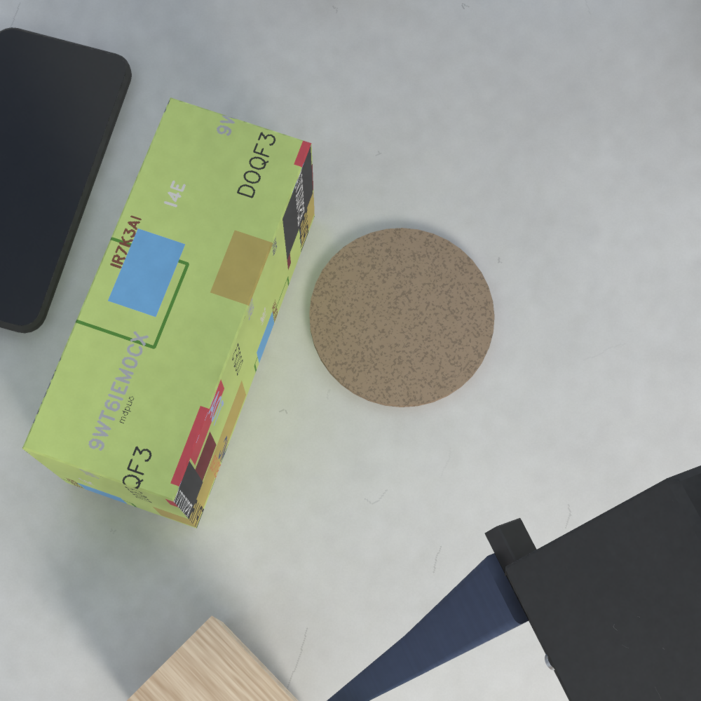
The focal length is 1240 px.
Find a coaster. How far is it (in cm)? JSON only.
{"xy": [402, 317], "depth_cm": 60.2}
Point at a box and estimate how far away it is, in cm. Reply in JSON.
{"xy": [178, 314], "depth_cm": 51.4}
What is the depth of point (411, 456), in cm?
58.9
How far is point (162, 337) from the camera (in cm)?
51.1
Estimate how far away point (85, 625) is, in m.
0.566
